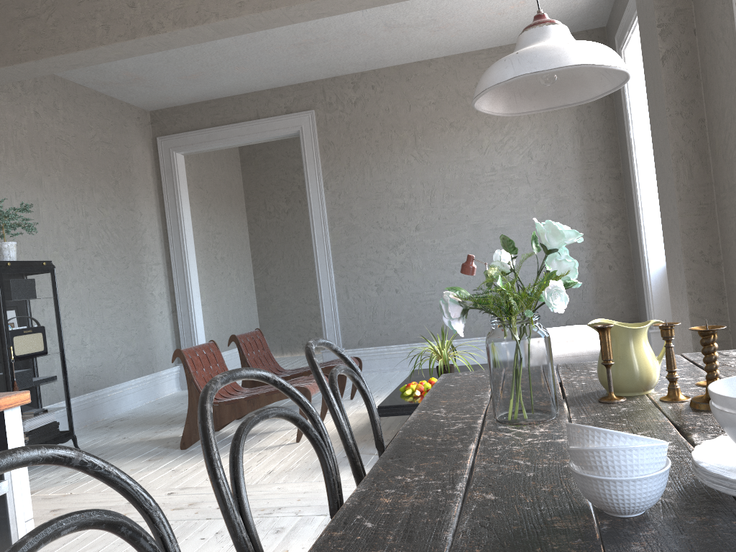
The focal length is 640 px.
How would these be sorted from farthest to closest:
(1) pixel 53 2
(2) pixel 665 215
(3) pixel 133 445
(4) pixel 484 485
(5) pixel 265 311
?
(5) pixel 265 311, (3) pixel 133 445, (1) pixel 53 2, (2) pixel 665 215, (4) pixel 484 485

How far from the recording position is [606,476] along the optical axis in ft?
2.51

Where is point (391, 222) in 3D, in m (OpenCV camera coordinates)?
(-0.05, -0.58, 6.94)

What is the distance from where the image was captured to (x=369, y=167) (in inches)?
274

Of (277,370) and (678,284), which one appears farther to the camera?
(277,370)

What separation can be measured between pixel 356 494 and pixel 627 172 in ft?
19.0

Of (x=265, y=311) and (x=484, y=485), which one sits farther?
(x=265, y=311)

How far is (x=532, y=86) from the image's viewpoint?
67.0 inches

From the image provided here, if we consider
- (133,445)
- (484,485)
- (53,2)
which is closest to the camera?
(484,485)

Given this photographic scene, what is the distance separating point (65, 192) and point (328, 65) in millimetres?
2858

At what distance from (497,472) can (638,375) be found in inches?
21.6

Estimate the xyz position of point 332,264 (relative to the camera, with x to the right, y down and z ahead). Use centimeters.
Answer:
(-70, -13, 709)

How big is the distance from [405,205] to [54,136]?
346cm

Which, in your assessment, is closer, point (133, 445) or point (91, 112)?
point (133, 445)

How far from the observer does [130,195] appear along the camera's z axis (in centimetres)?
696

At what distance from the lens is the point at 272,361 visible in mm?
5712

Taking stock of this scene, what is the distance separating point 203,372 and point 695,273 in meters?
3.31

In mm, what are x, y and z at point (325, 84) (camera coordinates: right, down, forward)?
(-778, -2120, 7045)

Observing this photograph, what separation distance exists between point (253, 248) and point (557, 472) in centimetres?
917

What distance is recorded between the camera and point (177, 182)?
24.4 feet

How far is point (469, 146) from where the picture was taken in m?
6.74

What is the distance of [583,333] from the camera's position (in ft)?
15.4

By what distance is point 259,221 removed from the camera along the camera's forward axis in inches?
384
